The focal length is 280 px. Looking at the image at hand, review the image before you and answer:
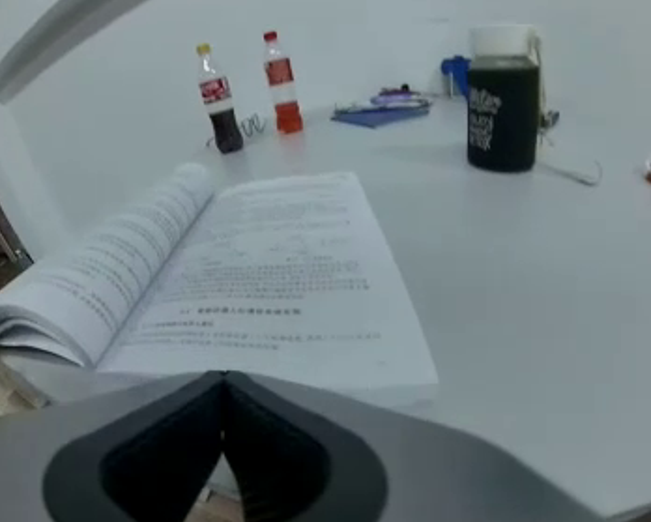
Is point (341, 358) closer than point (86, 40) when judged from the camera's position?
Yes

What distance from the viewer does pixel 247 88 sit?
0.874m

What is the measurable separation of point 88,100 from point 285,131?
43.39 inches

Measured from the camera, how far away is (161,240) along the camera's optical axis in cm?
23.0

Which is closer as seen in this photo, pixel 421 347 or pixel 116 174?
pixel 421 347

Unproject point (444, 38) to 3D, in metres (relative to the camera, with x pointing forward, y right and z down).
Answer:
(0.748, 0.408, -0.637)

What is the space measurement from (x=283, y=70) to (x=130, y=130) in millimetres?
900

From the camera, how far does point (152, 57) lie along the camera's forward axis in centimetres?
79.2

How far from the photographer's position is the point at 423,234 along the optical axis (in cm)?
24.3

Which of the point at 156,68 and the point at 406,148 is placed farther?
the point at 156,68

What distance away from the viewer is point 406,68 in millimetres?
811

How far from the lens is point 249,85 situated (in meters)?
0.865

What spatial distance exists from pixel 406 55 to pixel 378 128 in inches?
17.42

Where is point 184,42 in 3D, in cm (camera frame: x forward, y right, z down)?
(76.6, -44.8, -80.1)

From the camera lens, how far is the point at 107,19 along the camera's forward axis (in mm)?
680

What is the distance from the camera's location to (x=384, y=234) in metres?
0.246

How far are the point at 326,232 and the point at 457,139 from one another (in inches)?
12.87
